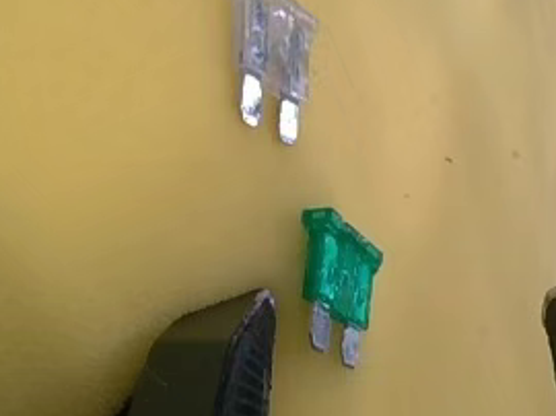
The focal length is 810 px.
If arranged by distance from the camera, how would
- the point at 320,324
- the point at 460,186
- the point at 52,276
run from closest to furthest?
the point at 52,276, the point at 320,324, the point at 460,186

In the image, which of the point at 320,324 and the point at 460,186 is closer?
the point at 320,324

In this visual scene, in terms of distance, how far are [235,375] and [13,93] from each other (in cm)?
3.4

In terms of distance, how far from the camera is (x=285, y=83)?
0.123 meters

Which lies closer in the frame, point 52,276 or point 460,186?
point 52,276

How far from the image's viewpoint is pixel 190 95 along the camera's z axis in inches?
4.05

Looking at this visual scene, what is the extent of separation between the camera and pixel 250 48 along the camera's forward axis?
0.375 feet

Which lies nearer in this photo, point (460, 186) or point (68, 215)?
point (68, 215)

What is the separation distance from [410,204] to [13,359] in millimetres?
105

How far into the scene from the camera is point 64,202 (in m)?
0.081

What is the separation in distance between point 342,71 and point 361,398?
0.057 meters

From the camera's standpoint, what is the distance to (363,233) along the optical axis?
0.138 m

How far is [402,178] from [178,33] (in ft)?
0.239

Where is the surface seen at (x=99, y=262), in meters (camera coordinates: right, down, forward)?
(-0.018, 0.006, 0.084)

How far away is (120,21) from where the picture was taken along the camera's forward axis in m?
0.094

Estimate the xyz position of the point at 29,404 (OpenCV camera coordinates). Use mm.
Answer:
(-22, 18, 73)

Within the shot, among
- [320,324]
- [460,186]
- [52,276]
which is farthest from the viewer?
[460,186]

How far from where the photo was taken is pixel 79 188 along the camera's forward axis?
3.26 inches

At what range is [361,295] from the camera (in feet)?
0.420

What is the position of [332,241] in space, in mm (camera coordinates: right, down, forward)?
(8, 5, 122)

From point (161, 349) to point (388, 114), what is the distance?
3.77 inches

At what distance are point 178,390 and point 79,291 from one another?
16 millimetres

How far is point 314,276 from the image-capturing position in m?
0.118
